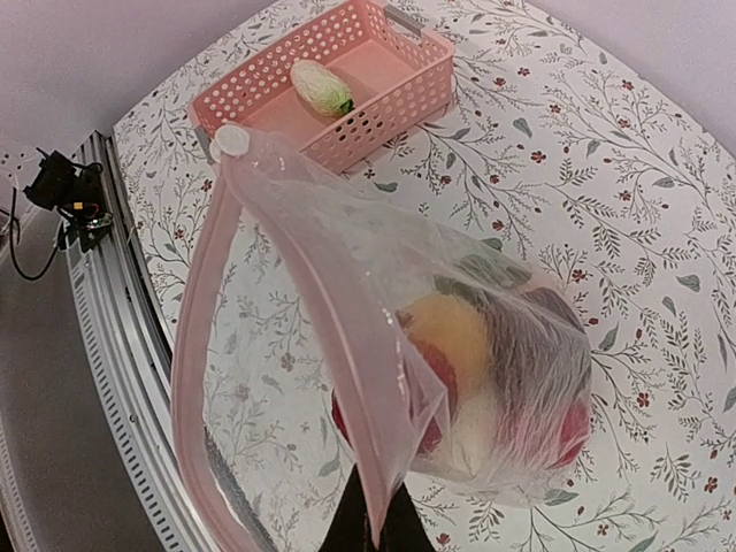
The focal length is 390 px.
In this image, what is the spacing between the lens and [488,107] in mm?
435

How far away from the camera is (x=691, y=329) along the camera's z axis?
296mm

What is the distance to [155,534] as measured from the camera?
0.352m

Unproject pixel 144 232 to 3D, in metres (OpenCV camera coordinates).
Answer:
(-0.329, -0.059, 0.505)

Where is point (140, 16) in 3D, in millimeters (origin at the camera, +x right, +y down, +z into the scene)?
(-435, -487, 544)

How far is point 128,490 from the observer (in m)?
0.379

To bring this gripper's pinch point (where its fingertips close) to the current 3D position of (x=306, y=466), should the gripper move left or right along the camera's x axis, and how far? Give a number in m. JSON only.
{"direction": "left", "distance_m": 0.063}

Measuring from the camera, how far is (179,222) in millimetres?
492

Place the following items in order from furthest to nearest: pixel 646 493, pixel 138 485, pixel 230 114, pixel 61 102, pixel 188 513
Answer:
pixel 61 102
pixel 230 114
pixel 138 485
pixel 188 513
pixel 646 493

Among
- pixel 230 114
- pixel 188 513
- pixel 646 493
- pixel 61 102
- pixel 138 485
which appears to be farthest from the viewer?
pixel 61 102

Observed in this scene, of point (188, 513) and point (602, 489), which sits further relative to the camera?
point (188, 513)

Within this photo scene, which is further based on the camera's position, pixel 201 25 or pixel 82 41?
pixel 201 25

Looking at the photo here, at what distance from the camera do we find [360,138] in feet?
1.347

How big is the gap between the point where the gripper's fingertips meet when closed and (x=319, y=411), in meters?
0.288

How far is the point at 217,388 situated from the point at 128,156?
463 millimetres

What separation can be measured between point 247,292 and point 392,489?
1.249 ft

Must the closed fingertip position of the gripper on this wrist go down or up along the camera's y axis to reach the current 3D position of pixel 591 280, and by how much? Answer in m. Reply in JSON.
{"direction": "up", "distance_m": 0.046}

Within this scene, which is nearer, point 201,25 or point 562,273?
point 562,273

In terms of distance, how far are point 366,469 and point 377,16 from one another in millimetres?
542

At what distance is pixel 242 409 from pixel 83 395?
28.5cm

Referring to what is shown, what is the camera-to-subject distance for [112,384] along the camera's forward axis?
43.4 cm

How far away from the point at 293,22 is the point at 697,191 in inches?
26.65

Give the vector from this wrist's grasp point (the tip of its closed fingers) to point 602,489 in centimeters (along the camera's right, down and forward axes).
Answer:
(20.9, 14.4, 18.2)

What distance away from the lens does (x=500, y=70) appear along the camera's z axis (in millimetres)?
450

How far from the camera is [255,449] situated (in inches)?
14.38

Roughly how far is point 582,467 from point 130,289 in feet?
1.902

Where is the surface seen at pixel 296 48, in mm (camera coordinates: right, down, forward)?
(-102, -311, 476)
